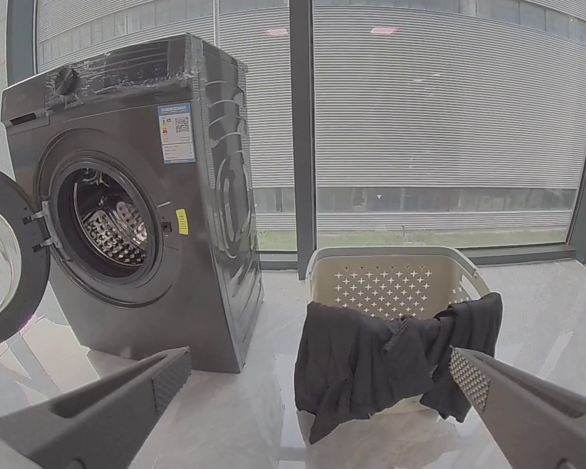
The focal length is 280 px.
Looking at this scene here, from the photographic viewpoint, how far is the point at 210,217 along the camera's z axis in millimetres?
561

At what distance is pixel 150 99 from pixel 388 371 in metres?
0.653

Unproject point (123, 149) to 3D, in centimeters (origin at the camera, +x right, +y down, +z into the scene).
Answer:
(-34.3, -16.4, 50.3)

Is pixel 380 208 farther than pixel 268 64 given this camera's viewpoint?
Yes

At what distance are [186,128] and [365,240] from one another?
0.972 metres

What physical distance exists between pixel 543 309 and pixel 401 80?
107.8 cm

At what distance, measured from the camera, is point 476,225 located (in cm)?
118.1

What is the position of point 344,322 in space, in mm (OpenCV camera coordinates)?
(87, 152, 464)

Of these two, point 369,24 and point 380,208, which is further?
point 380,208

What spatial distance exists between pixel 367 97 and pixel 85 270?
3.677 feet

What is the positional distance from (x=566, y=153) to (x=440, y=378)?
1.350 m

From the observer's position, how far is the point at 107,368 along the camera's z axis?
0.756 metres

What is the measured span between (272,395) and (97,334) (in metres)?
0.567

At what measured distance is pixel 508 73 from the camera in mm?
874

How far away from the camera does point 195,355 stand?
73.0 cm

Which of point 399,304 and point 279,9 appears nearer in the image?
point 399,304

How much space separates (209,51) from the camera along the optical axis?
1.603ft

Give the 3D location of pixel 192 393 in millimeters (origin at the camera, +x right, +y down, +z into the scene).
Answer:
(-278, 440, 700)

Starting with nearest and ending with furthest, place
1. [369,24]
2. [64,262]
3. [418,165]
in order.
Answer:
[64,262] → [369,24] → [418,165]

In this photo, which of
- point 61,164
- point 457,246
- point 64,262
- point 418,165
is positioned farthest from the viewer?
point 457,246

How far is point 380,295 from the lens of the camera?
737 mm

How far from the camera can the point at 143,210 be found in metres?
0.560

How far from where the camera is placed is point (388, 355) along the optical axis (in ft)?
1.446
